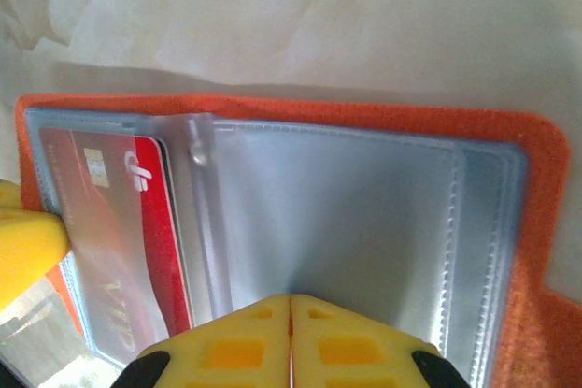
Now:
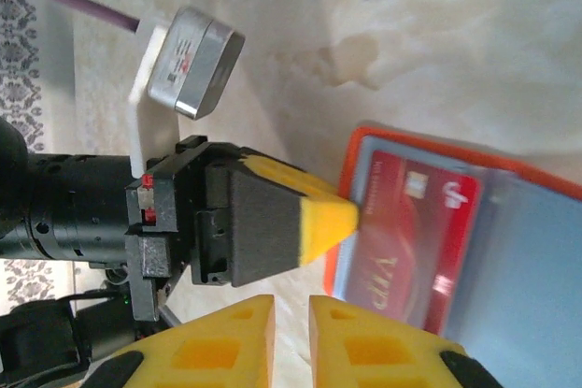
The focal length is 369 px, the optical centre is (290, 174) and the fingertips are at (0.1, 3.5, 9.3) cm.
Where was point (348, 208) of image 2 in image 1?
[40, 224]
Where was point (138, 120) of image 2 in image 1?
out of view
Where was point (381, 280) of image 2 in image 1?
[118, 312]
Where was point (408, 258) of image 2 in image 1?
[128, 276]
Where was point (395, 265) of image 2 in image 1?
[121, 288]
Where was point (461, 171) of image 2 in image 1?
[132, 131]
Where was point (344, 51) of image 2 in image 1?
out of view
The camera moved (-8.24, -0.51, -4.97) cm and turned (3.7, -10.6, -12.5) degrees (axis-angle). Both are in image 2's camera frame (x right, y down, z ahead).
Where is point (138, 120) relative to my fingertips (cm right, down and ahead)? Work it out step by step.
In image 1: out of view, so can't triangulate
Depth by eye ≈ 15.7 cm
Right of the camera = (x − centre x) × depth / focal length = (138 − 290) × 15.7 / 369 = -6.5 cm
Down from the camera = (y − centre y) × depth / focal length = (120 − 174) × 15.7 / 369 = -2.3 cm
From the fingertips = (right, down, depth) − fingertips = (-6.5, -2.3, 15.7) − (0.1, 3.5, 9.3) = (-6.6, -5.8, 6.4) cm
Would the fingertips close on that exact spot? no
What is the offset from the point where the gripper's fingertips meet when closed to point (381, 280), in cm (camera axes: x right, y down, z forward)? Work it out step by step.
In image 1: (118, 312)
Lens distortion: small
Without the rotation = (118, 312) rotated by (-3.7, 10.6, 12.5) degrees = (166, 297)
Disparity in x = 166 − 381 = -215 px
Pixels from centre = 166 − 290 = -124 px
Depth = (focal length × move right − pixels from centre × move ahead) / disparity = (369 × (-8.24) − (-124) × (-4.97)) / (-215) = (-3040.56 − 616.28) / (-215) = -3656.84 / (-215) = 17.0 cm
Right of the camera = (x − centre x) × depth / focal length = (381 − 290) × 17.0 / 369 = 4.2 cm
Down from the camera = (y − centre y) × depth / focal length = (280 − 174) × 17.0 / 369 = 4.9 cm
From the fingertips = (right, down, depth) − fingertips = (4.2, 4.9, 17.0) − (0.1, 3.5, 9.3) = (4.1, 1.4, 7.7) cm
Would the fingertips close on that exact spot? no
